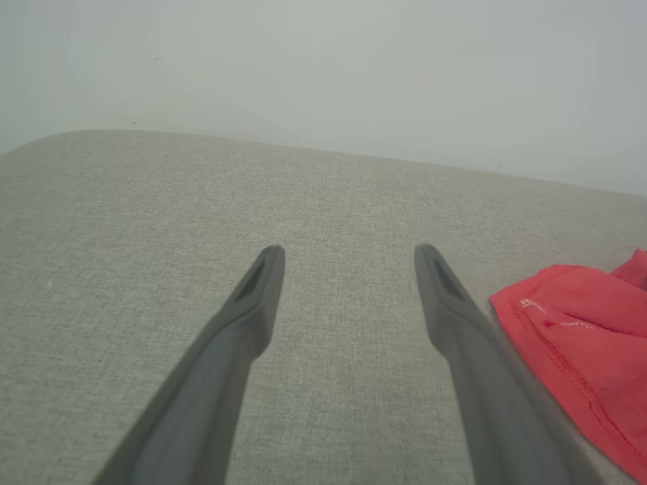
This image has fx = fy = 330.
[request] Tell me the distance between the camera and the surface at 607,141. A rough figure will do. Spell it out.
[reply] Five hundred millimetres.
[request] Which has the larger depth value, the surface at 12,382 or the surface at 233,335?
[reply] The surface at 12,382.
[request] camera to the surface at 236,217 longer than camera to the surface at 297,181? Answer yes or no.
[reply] No.
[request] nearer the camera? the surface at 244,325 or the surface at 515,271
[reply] The surface at 244,325.
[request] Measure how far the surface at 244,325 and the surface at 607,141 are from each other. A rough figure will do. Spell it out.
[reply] Six hundred eighty-seven millimetres.
